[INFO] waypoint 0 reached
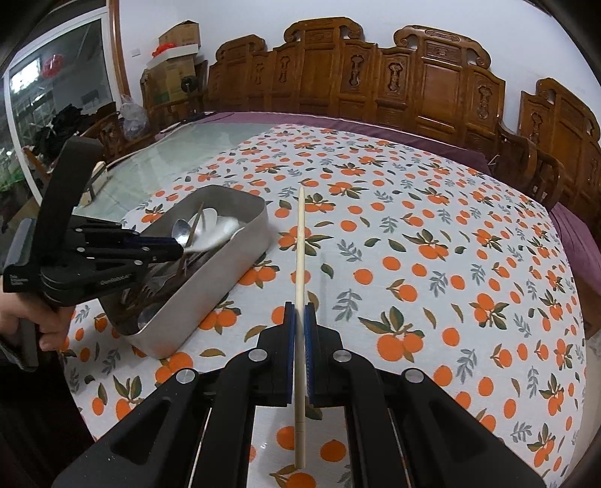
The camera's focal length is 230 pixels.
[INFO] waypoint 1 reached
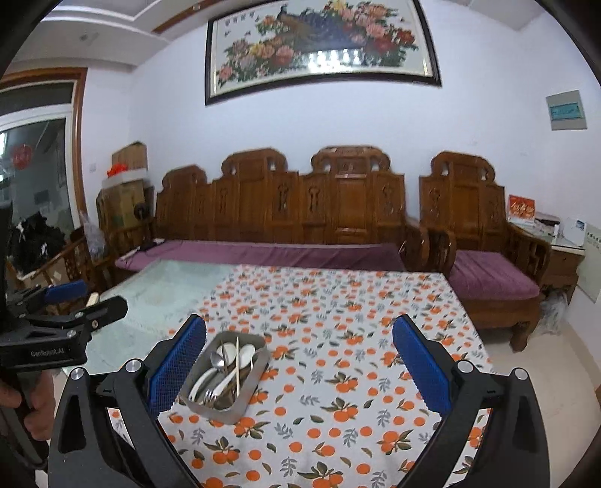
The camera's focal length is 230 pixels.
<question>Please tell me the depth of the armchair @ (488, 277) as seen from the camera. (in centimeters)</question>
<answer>About 83.8 cm from the camera.</answer>
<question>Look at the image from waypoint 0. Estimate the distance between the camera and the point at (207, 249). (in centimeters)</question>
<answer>Approximately 25.2 cm.</answer>
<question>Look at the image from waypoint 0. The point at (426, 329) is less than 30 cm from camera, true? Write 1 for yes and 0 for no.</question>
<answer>1</answer>
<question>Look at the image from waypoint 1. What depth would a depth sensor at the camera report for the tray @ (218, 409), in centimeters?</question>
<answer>Estimated at 32.5 cm.</answer>
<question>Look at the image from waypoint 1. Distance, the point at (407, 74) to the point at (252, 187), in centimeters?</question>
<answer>Somewhere around 140.1 cm.</answer>
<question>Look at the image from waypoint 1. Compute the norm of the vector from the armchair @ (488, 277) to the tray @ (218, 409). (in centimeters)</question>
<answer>Estimated: 119.1 cm.</answer>
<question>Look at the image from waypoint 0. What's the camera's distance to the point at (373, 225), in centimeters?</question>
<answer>Roughly 29.7 cm from the viewpoint.</answer>
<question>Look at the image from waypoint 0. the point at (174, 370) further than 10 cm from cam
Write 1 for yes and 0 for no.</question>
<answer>1</answer>
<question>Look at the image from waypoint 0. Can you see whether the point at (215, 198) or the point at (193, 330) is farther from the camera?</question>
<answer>The farther one is the point at (215, 198).</answer>
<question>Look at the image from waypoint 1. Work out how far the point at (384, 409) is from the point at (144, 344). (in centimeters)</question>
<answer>It comes to 61.1 cm.</answer>
